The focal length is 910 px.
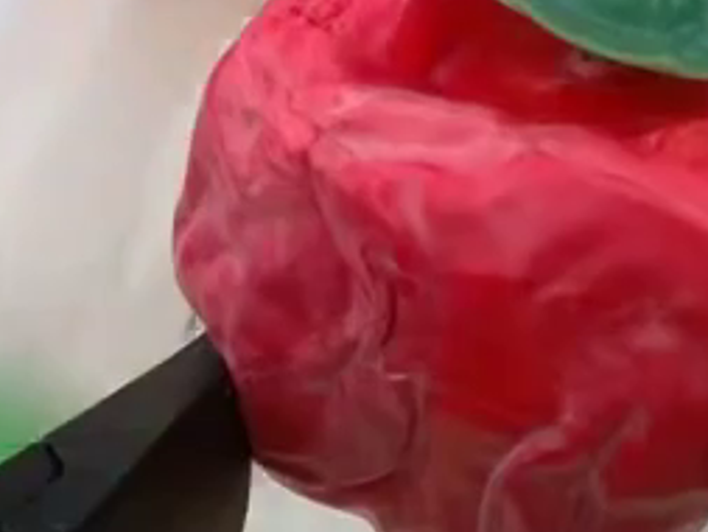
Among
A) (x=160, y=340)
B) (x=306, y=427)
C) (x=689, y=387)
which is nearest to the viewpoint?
(x=689, y=387)

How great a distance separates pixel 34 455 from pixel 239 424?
2.5 centimetres

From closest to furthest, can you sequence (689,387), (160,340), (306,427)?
1. (689,387)
2. (306,427)
3. (160,340)

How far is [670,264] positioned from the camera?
6.8 cm

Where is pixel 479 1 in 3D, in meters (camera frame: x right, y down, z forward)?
(0.012, -0.025, 0.082)

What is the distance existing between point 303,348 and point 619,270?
0.031m

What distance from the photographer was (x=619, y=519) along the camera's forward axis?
3.09 inches

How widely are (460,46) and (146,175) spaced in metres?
0.245

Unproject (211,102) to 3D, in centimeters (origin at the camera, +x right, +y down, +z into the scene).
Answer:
(-1.4, -1.6, 9.0)

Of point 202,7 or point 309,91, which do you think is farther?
point 202,7

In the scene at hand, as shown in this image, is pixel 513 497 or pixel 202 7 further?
pixel 202 7

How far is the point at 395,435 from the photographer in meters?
0.084

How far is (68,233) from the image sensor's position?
315 mm

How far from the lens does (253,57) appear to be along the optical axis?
0.087 metres

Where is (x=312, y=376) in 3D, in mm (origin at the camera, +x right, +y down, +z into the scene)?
(-4, 10, 87)

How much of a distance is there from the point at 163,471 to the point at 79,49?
287mm

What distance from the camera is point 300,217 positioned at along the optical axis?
8.0 cm

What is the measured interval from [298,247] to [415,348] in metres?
0.014

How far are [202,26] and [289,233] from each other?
26.1 centimetres

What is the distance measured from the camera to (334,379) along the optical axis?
8.5 centimetres

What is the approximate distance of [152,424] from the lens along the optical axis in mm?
80

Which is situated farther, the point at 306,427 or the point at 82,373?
the point at 82,373

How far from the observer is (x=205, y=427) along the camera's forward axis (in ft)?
0.284
